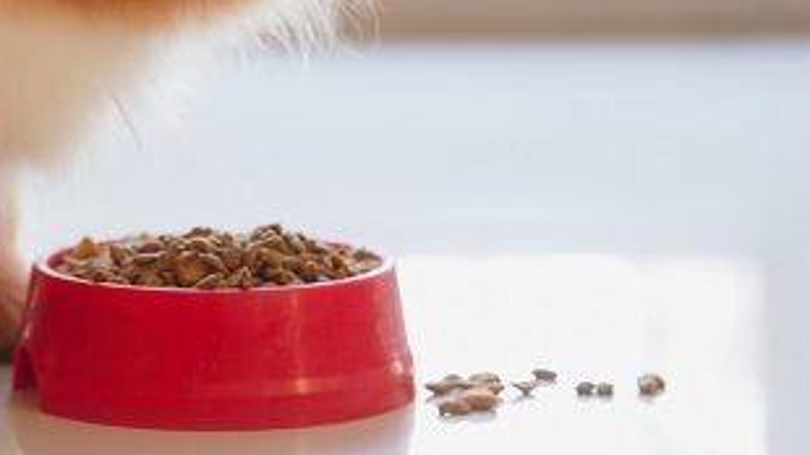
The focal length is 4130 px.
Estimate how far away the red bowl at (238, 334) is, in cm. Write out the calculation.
Edges: (17, 346), (412, 351)
Real size ≈ 13.8 cm
Size in the image = √((412 − 17)² + (351 − 346)²) = 395 px
Distance from the camera = focal length × real size / size in the image = 4130 × 13.8 / 395 = 144.3 cm
